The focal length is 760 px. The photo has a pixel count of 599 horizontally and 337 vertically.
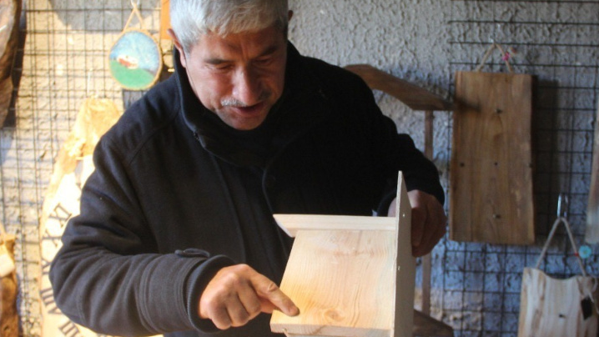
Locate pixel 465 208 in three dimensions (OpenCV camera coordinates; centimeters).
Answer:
(53, 13, 241)

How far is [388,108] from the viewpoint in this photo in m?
2.45

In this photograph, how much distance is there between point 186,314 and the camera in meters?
1.11

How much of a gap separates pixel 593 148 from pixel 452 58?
1.72ft

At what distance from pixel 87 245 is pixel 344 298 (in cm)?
51

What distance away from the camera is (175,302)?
1.12 m

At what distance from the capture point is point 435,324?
222cm

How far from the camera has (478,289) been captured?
8.23 feet

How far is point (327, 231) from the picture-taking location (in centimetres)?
120

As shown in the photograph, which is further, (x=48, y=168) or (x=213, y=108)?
(x=48, y=168)

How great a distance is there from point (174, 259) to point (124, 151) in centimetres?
33

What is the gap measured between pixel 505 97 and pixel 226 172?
1.21 meters

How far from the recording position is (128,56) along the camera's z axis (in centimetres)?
242

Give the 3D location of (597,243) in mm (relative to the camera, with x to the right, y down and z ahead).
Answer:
(950, 238, 2420)

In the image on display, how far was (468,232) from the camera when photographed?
242 cm

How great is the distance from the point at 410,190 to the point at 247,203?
32 cm

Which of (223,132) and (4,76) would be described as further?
(4,76)

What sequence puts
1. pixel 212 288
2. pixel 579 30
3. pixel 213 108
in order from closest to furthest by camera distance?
pixel 212 288, pixel 213 108, pixel 579 30

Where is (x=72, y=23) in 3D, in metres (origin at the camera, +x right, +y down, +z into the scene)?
(-0.75, -0.47, 2.52)

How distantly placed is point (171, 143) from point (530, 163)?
1.32m

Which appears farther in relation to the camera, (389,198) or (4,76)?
(4,76)

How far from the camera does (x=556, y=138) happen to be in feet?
8.01

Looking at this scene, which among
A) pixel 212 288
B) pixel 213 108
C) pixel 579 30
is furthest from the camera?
pixel 579 30
